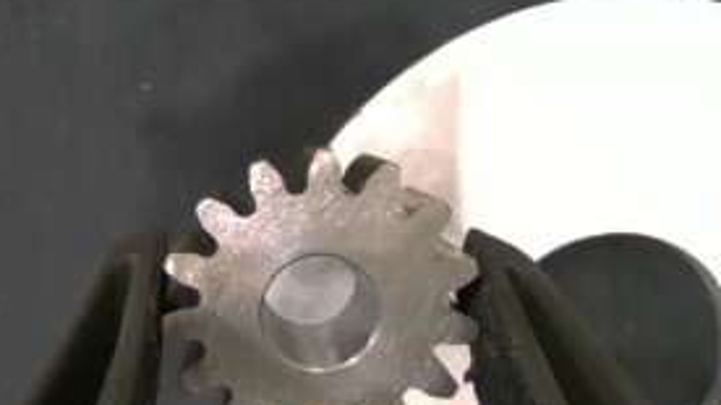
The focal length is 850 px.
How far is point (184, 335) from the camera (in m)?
0.110
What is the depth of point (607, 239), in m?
0.165
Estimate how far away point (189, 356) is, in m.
0.115
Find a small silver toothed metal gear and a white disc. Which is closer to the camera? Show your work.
Small silver toothed metal gear: at (320, 322), depth ≈ 11.9 cm
White disc: at (596, 118), depth ≈ 15.5 cm
Depths: 11.9 < 15.5
Closer: small silver toothed metal gear
